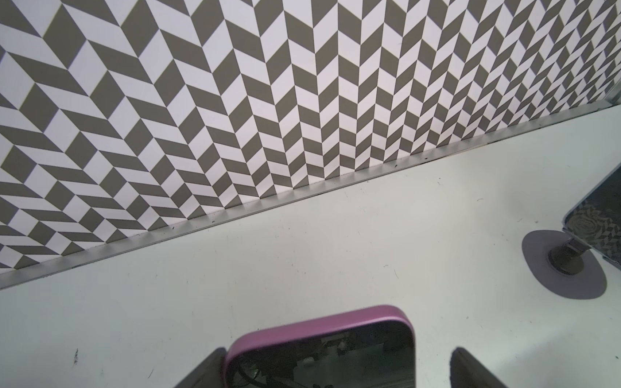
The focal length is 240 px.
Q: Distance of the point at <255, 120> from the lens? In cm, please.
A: Maybe 29.1 centimetres.
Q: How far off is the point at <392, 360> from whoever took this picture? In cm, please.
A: It's 8.9 centimetres away.
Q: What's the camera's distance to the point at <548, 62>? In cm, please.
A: It's about 35.0 centimetres away.
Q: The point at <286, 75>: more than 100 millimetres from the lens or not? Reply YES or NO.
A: YES
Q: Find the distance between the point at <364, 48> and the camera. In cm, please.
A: Its depth is about 27.1 centimetres.
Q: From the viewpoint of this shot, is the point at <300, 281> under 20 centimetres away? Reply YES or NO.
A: NO
